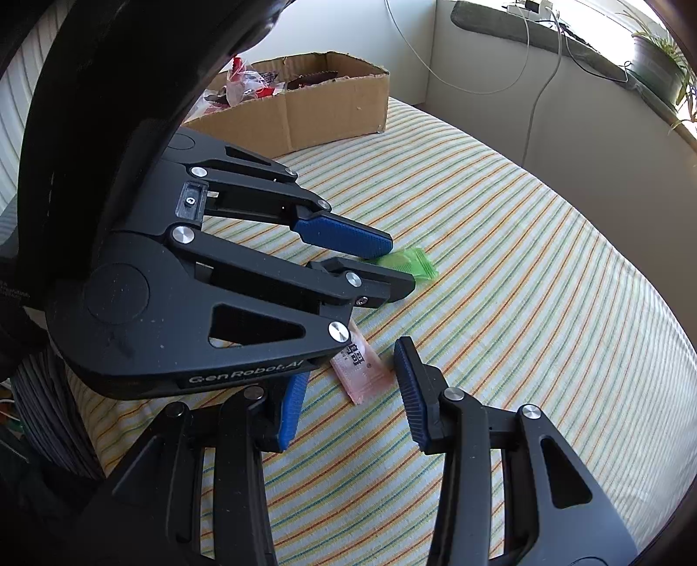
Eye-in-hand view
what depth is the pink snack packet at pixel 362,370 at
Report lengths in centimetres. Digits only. 11.6
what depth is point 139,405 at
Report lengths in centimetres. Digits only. 10.0
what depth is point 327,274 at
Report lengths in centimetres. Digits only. 9.5
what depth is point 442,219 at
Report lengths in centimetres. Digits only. 17.2
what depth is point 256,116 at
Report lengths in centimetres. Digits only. 16.9
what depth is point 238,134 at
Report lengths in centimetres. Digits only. 17.5
